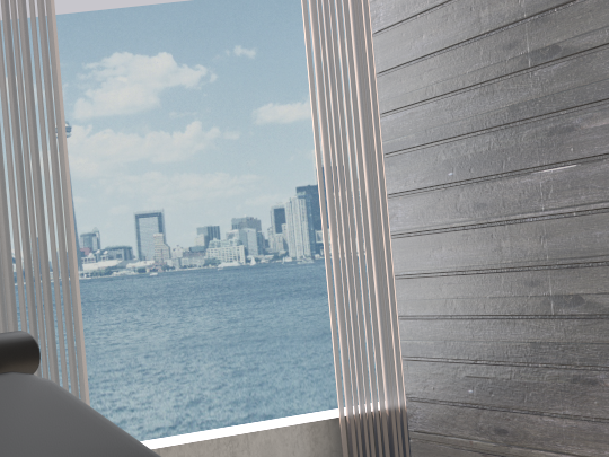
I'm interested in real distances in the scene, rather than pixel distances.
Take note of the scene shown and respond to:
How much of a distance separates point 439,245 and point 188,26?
30.6 m

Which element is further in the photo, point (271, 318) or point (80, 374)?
point (271, 318)

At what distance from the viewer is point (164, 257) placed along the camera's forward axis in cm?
3220

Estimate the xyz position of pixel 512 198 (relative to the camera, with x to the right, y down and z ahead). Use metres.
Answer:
(0.54, -0.08, 2.69)

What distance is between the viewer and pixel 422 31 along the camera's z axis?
2970 millimetres

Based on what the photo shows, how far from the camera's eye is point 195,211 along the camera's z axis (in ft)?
106

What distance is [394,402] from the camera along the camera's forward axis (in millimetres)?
3693

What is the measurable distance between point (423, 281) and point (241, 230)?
29.4 meters

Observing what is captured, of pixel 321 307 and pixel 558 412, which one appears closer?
pixel 558 412

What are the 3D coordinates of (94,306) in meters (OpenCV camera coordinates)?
(-6.84, 2.53, 32.06)

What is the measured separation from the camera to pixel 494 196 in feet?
9.03

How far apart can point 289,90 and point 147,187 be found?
5563mm

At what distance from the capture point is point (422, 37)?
2.97m

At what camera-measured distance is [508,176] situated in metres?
2.71

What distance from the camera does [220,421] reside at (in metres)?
32.0

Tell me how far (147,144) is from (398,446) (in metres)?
29.4

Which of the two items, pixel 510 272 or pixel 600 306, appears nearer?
pixel 600 306

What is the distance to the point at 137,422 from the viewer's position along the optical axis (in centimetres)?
3197

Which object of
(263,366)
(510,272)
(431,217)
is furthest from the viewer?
(263,366)

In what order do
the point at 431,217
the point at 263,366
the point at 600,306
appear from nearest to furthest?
the point at 600,306 < the point at 431,217 < the point at 263,366

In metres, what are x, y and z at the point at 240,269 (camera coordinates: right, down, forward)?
(-2.06, 1.31, 32.28)

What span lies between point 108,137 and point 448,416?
3032 cm

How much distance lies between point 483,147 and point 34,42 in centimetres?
140
